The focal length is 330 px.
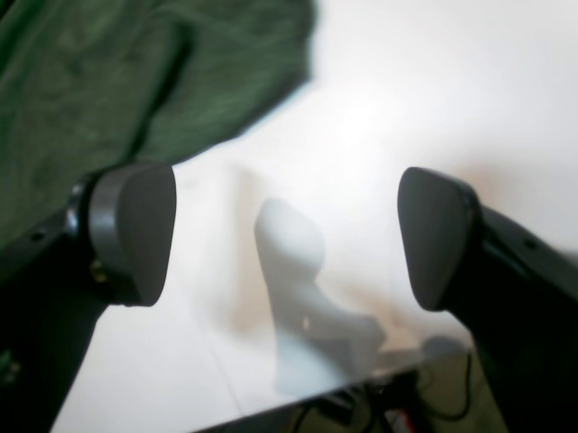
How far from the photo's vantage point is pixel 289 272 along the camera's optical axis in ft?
0.538

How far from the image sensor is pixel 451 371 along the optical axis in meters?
0.136

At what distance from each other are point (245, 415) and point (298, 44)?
194 mm

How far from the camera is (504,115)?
0.408ft

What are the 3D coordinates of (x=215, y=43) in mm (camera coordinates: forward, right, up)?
(172, -38, 91)

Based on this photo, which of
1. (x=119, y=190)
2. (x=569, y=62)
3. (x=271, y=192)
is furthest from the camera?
(x=271, y=192)

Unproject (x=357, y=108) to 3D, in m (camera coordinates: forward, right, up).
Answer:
(0.147, 0.030, 0.048)

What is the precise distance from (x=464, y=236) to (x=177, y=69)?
0.172 m

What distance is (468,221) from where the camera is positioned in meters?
0.068

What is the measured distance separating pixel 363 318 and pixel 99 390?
204 mm

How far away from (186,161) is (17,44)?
14.7cm

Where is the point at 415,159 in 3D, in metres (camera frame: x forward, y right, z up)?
(0.138, 0.053, 0.024)

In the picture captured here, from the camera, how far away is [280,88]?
160mm

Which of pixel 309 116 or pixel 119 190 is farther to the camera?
pixel 309 116

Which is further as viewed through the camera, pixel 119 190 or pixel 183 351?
pixel 183 351

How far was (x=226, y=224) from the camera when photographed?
0.583 feet

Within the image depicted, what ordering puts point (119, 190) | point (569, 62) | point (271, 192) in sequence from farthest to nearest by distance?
point (271, 192) → point (569, 62) → point (119, 190)

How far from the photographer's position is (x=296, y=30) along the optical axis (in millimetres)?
155

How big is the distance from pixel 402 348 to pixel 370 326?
16 mm

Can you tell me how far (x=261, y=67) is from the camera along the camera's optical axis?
0.163m

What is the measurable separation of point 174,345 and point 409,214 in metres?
0.167

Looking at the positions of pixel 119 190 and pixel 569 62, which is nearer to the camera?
pixel 119 190

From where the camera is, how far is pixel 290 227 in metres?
0.162
